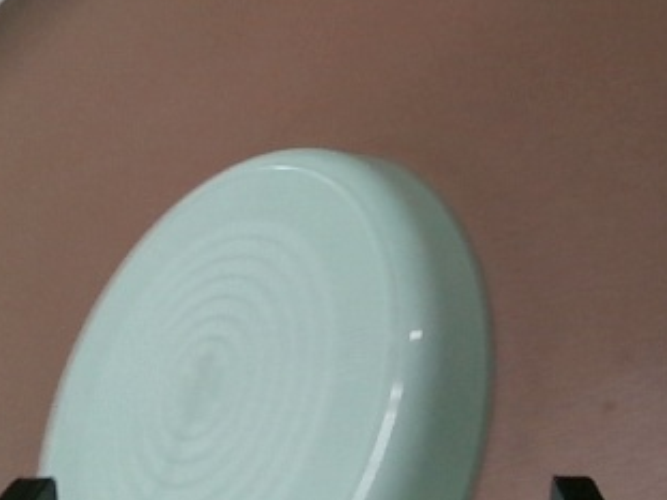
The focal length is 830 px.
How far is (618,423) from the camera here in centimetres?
18.8

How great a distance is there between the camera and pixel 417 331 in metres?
0.213

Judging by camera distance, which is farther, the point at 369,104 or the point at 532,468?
the point at 369,104

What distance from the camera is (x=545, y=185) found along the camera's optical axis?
22.7 centimetres

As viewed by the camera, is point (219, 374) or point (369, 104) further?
point (369, 104)

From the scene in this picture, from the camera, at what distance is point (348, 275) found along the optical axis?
234mm

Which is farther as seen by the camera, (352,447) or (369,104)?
(369,104)

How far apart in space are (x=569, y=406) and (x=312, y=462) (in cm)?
6.5

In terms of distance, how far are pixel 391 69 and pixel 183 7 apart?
6.97 inches

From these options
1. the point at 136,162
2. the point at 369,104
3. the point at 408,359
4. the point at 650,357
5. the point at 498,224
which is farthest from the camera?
the point at 136,162

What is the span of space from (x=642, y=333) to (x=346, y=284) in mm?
79

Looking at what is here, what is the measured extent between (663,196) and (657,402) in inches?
2.00

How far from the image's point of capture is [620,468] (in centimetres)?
18.4

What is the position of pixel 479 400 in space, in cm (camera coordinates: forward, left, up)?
(21.4, -3.7, -3.8)

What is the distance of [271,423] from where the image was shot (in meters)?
0.231

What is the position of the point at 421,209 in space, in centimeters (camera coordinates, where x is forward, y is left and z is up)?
(24.3, -2.6, 1.2)

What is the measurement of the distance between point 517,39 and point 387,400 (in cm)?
12.2

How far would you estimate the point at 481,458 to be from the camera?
0.685 feet

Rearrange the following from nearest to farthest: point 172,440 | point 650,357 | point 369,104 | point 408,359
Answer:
point 650,357, point 408,359, point 172,440, point 369,104

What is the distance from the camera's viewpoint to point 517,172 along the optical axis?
235 mm

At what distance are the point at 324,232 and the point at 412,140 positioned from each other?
47mm

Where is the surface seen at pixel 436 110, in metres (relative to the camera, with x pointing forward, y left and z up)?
(0.267, -0.034, 0.046)

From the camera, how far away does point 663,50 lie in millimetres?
218
